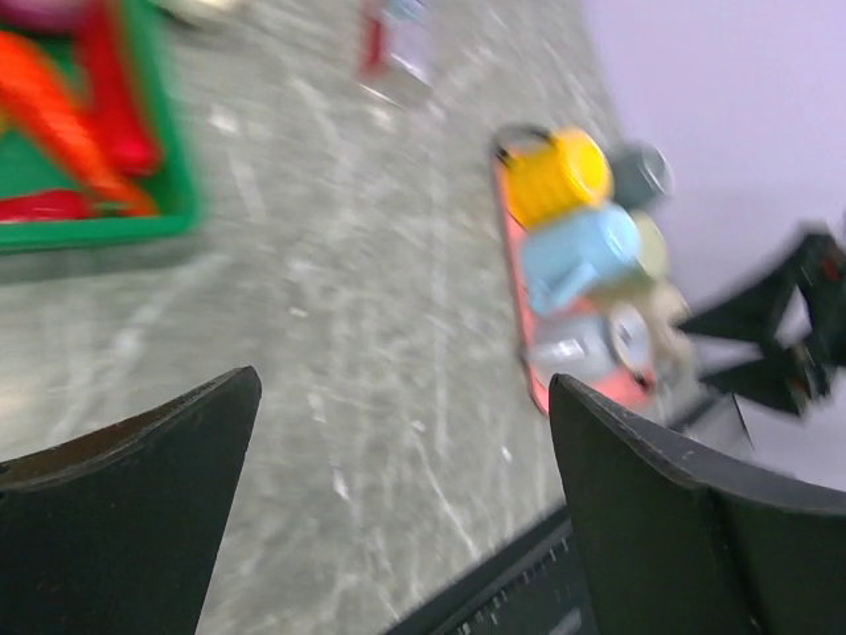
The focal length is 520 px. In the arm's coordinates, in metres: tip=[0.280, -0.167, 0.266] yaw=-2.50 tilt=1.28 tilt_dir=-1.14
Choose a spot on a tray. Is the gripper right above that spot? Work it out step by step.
Tray: pixel (28, 171)
Where the gripper would land: (195, 444)
Error right in the picture ≈ -0.126 m
Error up in the picture ≈ 0.158 m
Picture right, in the arm's axes = (cos(yaw), sin(yaw)) = (cos(-2.50), sin(-2.50)) = (-0.801, -0.598)
Picture up, in the arm's axes = (-sin(yaw), cos(yaw)) = (0.598, -0.801)
Move = error right × picture right + error up × picture up = -0.126 × (-0.801, -0.598) + 0.158 × (0.598, -0.801) = (0.195, -0.051) m
Goal = tip + move = (0.280, -0.167) + (0.195, -0.051) = (0.475, -0.218) m
Length of the move = √(0.195² + (-0.051)²) = 0.202 m
Lined up (within 0.02 m)? 0.202 ≥ 0.02, so no
